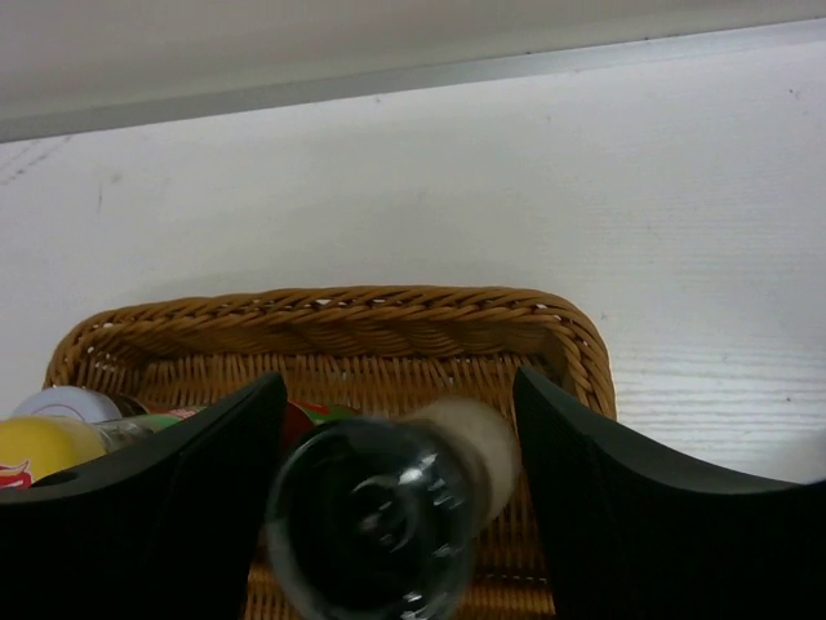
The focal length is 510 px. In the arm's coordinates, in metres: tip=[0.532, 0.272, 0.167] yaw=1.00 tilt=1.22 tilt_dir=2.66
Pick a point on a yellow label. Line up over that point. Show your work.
Yellow label: at (39, 446)
Going straight down, the gripper lands at: (468, 431)
Error right in the image ≈ -0.058 m
Error up in the image ≈ -0.022 m
Image right, in the arm's axes = (cos(yaw), sin(yaw)) = (cos(1.00), sin(1.00)) = (0.540, 0.841)
Image up, in the arm's axes = (-sin(yaw), cos(yaw)) = (-0.841, 0.540)
Move = error right · image right + error up · image up = -0.058 · (0.540, 0.841) + (-0.022) · (-0.841, 0.540) = (-0.013, -0.061) m
Target = tip + move = (0.532, 0.272) + (-0.013, -0.061) = (0.519, 0.211) m
Distance to move = √((-0.013)² + (-0.061)²) = 0.062 m
Lined up before moving (within 0.02 m)? 0.062 ≥ 0.02, so no
